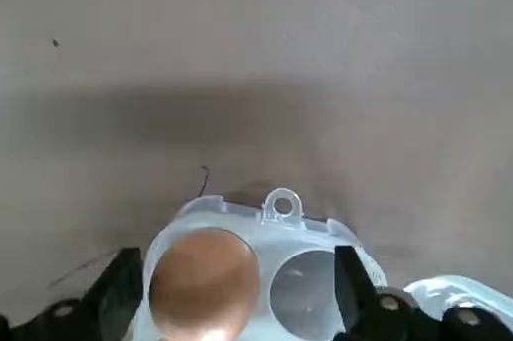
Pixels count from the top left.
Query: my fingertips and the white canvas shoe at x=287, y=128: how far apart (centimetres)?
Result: No white canvas shoe in view, so I can't say.
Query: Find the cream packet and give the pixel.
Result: I can't find the cream packet in this picture.
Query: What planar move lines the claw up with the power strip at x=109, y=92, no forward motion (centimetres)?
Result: There isn't a power strip in this view.
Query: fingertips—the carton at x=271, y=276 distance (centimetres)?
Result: approximately 1.7 cm
